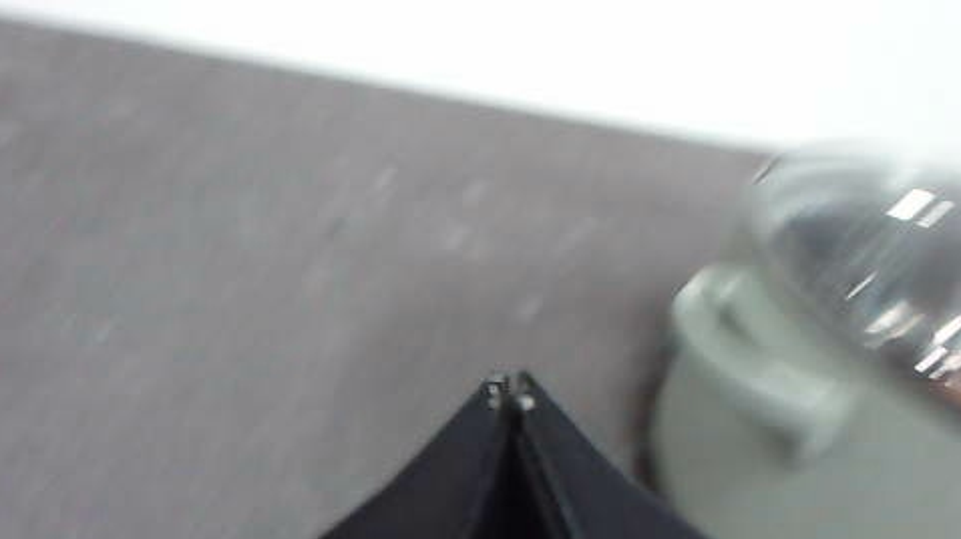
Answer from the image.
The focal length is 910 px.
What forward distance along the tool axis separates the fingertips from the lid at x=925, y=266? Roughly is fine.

About 11 inches.

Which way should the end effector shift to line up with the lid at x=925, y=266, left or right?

Right, no doubt.

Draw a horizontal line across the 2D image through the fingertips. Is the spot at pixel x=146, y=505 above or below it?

The spot at pixel x=146, y=505 appears below the fingertips in the 2D image.

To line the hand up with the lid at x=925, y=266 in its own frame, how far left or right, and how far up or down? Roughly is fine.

It's 8 inches right and 4 inches down in the gripper's frame.

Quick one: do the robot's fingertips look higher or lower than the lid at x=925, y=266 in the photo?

In the photo, the robot's fingertips appear lower than the lid at x=925, y=266.

